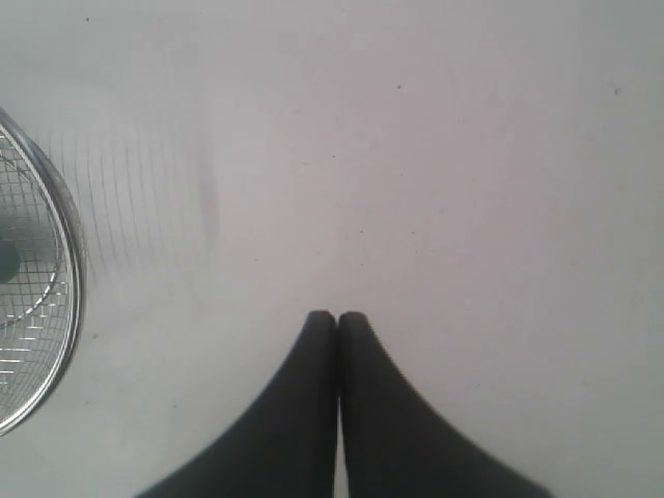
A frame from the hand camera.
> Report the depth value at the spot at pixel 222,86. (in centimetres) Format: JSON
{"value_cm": 26.5}
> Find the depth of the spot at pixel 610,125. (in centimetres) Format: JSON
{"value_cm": 25.1}
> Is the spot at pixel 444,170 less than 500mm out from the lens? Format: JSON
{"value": true}
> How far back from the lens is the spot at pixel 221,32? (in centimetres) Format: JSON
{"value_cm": 25.9}
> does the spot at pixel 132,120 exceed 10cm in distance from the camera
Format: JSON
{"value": true}
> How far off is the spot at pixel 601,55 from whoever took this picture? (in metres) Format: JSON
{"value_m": 0.245}
